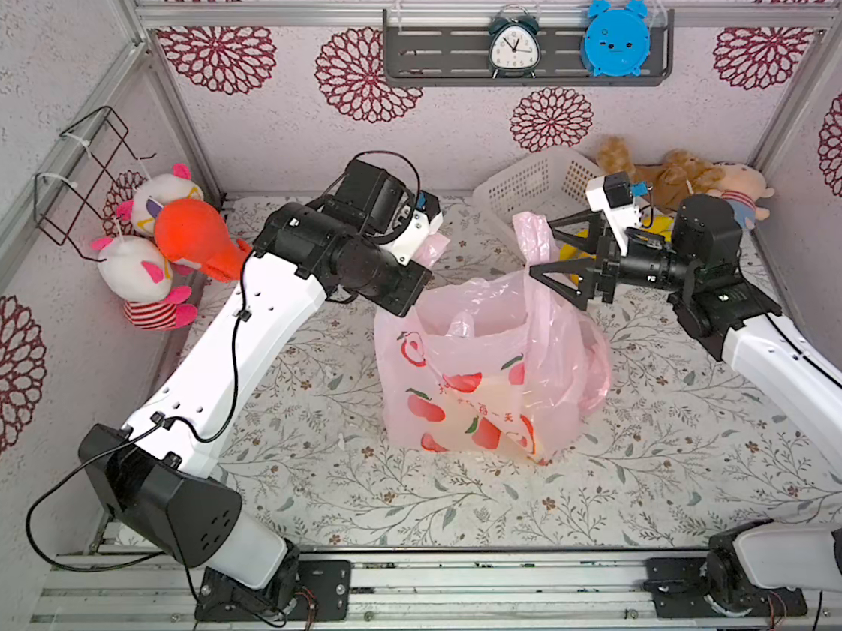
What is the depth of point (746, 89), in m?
1.085
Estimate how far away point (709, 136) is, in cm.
116.7
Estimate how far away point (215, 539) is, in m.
0.467
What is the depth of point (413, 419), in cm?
78.9
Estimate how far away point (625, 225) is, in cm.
64.6
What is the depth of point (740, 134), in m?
1.167
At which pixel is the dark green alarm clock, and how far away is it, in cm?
(514, 44), 91.8 cm
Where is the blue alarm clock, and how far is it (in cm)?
(617, 39), 91.1 cm
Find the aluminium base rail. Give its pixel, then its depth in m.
(101, 599), 0.762 m
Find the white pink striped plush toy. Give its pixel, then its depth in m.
(132, 269), 0.841 m
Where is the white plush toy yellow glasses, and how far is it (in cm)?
(149, 199), 89.3 cm
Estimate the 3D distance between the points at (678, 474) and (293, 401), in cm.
62.4
